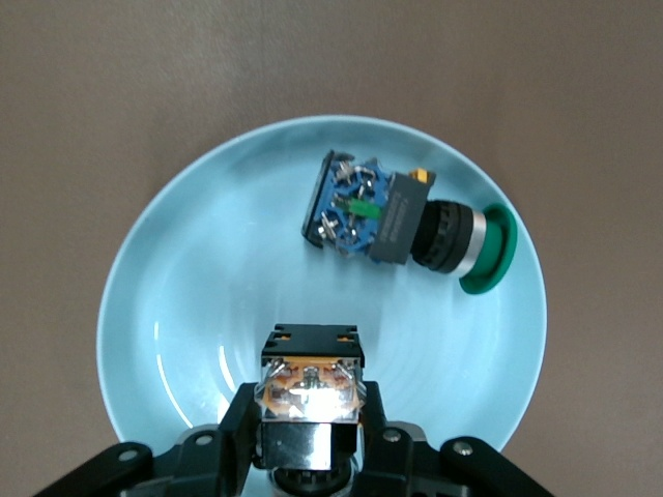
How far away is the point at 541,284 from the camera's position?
170mm

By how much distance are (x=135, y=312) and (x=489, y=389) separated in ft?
0.534

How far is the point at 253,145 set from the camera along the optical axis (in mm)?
148

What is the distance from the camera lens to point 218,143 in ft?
0.530

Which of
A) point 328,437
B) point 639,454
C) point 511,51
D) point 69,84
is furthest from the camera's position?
point 639,454

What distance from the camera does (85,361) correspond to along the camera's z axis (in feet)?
0.550

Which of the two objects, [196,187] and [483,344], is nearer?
[196,187]

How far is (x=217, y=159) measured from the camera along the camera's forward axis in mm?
145

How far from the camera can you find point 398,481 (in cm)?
9.0

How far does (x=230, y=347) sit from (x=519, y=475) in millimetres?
119

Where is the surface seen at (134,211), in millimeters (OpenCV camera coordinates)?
(-81, -17, 161)

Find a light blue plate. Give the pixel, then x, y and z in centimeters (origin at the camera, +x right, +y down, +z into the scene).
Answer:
(155,312), at (-7.4, 2.4, 16.4)

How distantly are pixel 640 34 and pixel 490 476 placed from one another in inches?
7.91

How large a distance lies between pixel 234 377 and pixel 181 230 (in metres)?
0.068

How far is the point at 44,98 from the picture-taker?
149 millimetres

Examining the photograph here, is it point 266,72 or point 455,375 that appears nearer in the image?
point 266,72

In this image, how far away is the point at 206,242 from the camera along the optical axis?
16.3cm

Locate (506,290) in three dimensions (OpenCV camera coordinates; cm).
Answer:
(7.8, 1.7, 18.1)

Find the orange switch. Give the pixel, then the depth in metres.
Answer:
(311,384), 0.134 metres
